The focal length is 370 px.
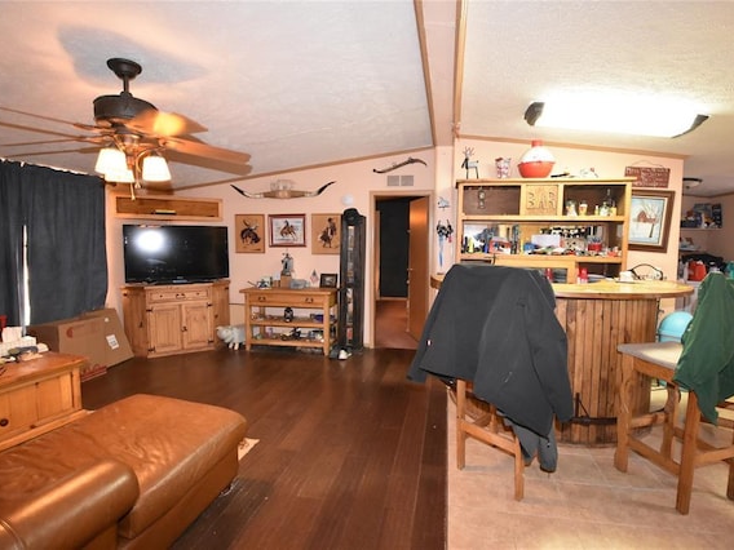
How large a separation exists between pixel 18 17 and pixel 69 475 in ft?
6.36

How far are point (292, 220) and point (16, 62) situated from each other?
3.15 meters

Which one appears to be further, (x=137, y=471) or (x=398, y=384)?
(x=398, y=384)

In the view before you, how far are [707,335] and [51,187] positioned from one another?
539cm

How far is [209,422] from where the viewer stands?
1.95 m

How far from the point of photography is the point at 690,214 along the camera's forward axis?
5.60m

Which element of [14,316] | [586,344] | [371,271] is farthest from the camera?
[371,271]

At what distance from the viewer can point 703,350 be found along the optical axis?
1.66 m

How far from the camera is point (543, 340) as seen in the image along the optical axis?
1737 millimetres

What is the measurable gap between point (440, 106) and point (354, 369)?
274 cm

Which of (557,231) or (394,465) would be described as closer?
(394,465)

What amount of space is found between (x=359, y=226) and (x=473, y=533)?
11.5 feet

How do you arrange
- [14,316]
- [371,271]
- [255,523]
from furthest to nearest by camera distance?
[371,271] → [14,316] → [255,523]

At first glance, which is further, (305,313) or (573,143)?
(305,313)

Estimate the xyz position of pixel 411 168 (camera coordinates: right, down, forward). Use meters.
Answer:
(0.57, -1.35, 4.66)

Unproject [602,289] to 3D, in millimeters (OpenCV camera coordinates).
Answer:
(1479, 93, 2249)

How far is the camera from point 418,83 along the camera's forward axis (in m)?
2.72

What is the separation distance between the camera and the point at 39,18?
1730mm

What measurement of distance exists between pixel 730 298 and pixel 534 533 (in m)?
1.46

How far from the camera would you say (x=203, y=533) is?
5.90 feet

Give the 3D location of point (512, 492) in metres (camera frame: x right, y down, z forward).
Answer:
(0.81, 1.20, 2.01)

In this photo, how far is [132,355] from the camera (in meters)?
4.49

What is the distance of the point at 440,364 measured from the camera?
207cm
